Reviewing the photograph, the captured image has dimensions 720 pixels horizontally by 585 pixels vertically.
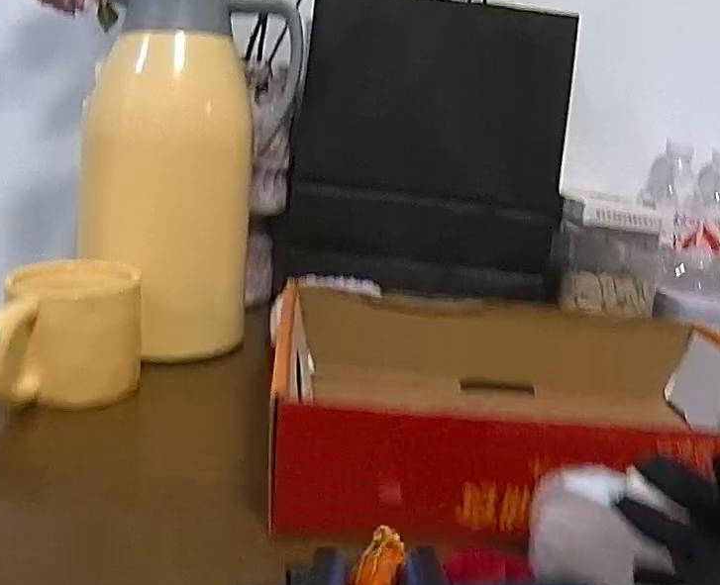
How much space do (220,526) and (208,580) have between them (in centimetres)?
4.3

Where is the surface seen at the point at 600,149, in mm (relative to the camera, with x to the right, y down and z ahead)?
(270, -167, 795)

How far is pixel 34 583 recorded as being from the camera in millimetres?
271

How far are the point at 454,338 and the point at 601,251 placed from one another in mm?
241

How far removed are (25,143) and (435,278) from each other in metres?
0.491

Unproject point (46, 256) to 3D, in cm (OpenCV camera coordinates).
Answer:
(-36.6, -4.9, 80.7)

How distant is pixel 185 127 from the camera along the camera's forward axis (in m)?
0.516

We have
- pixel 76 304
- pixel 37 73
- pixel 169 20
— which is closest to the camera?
pixel 76 304

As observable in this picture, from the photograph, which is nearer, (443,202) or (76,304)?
(76,304)

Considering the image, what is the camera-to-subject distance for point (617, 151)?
795 millimetres

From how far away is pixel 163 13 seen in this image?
514 millimetres

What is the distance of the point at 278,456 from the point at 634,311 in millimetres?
507

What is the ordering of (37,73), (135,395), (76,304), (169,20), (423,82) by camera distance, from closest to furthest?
(76,304)
(135,395)
(169,20)
(423,82)
(37,73)

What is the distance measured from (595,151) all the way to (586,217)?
185 millimetres

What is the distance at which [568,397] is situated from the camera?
555 mm

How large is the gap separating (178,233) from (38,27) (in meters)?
0.417

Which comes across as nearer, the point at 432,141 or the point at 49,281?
the point at 49,281

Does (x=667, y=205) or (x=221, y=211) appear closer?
(x=221, y=211)

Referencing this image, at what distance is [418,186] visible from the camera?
0.692 m

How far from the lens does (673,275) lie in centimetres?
77.6

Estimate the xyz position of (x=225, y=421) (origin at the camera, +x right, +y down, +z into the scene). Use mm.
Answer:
(-85, 80, 455)

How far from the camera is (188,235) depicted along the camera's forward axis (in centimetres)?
53.4

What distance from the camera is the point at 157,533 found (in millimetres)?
321
